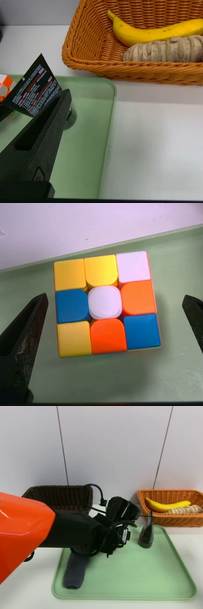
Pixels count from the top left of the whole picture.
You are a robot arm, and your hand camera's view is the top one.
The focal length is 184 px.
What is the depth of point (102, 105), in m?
0.34
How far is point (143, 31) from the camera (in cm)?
34.9
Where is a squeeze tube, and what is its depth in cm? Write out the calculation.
Pixel: (34, 88)
Edge pixels: (19, 111), (51, 71)
Apparent size = sqrt((51 - 19)^2 + (111 - 71)^2) = 51 px
Physical size: about 6.8 cm
Depth = focal length * physical size / apparent size = 184 * 6.8 / 51 = 24.5 cm
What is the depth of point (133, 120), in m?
0.33
